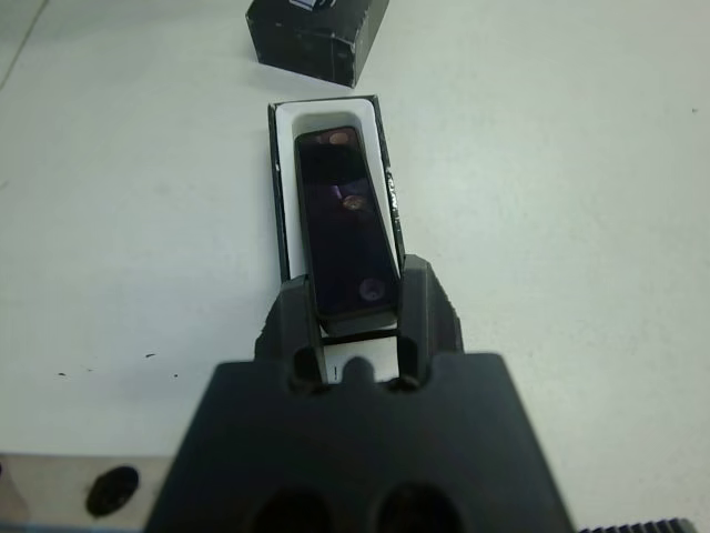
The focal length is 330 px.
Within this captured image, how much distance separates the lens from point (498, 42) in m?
0.183

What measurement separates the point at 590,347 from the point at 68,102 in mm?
281

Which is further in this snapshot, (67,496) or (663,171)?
(663,171)

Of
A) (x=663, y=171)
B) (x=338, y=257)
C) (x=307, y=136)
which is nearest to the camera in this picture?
(x=338, y=257)

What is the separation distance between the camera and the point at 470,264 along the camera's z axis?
0.498 feet

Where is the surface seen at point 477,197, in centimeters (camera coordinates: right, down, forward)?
(5.4, -4.3, 16.0)

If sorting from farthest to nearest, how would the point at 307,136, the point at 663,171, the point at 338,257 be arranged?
the point at 663,171, the point at 307,136, the point at 338,257

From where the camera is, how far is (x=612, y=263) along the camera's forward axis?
0.507 feet

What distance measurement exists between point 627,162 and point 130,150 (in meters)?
0.250

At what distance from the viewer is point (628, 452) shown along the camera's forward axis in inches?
5.32

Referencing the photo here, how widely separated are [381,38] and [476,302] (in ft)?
0.504

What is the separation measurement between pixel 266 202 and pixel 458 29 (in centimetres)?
14.8

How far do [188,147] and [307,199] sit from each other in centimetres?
7.9

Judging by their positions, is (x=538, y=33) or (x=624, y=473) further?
(x=538, y=33)

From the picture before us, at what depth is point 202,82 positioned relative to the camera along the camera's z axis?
17.0 cm

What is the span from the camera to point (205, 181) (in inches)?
6.16

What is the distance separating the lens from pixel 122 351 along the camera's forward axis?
137 millimetres

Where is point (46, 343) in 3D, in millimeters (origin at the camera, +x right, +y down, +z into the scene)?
(-135, 25, 136)

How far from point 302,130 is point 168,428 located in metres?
0.136

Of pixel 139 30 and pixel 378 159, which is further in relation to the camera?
pixel 139 30

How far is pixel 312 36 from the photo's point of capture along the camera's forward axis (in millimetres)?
151

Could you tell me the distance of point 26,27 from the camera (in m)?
0.176

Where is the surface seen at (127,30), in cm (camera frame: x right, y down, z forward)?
(-13.2, -14.0, 17.6)
